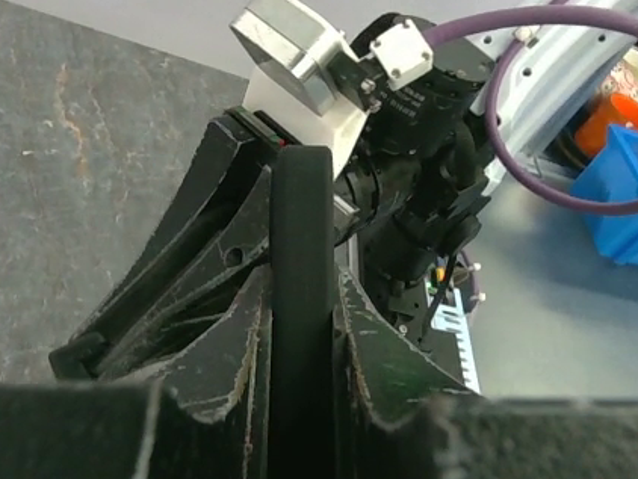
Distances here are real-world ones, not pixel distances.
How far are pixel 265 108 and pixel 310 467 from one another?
19.3 centimetres

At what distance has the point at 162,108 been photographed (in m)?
0.65

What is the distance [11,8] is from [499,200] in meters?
0.64

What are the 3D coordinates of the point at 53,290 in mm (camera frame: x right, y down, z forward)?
(-209, 40, 467)

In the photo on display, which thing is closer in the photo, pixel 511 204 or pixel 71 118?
pixel 71 118

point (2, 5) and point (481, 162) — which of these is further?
point (2, 5)

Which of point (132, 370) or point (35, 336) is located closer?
point (132, 370)

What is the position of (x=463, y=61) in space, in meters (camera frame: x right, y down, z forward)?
(0.071, -0.087, 0.286)

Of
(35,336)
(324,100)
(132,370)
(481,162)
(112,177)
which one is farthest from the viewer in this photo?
(112,177)

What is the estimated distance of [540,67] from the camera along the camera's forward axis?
37.1cm

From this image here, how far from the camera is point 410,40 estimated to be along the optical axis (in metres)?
0.22

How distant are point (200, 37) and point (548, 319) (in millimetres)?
538

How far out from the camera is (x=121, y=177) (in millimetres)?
566

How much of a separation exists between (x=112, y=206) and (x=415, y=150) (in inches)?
13.11

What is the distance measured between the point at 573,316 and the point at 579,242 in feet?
0.47

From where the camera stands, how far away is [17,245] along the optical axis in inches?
18.84

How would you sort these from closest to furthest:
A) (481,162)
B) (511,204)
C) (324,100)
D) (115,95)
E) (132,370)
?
(324,100)
(132,370)
(481,162)
(115,95)
(511,204)

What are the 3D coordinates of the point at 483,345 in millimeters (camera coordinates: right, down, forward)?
(164, 105, 602)

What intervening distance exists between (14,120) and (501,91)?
0.45 m

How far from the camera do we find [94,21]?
0.72 m

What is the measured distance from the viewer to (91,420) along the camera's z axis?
0.03 metres

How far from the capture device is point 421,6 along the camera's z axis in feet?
2.35

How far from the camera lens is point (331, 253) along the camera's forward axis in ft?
0.38
